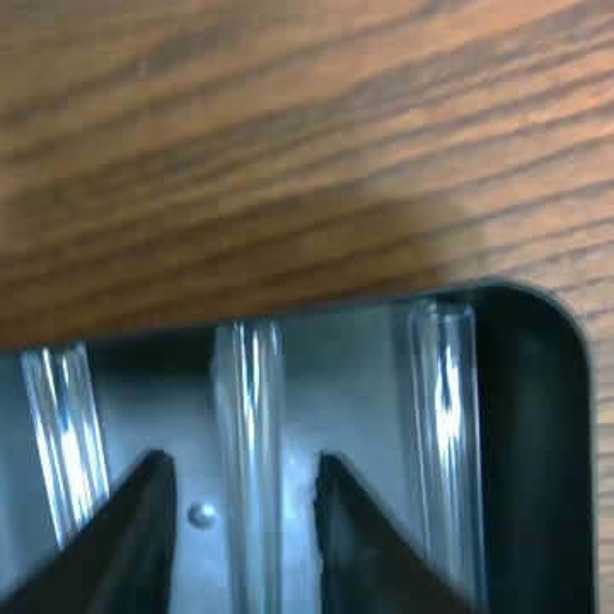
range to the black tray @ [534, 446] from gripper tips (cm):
8
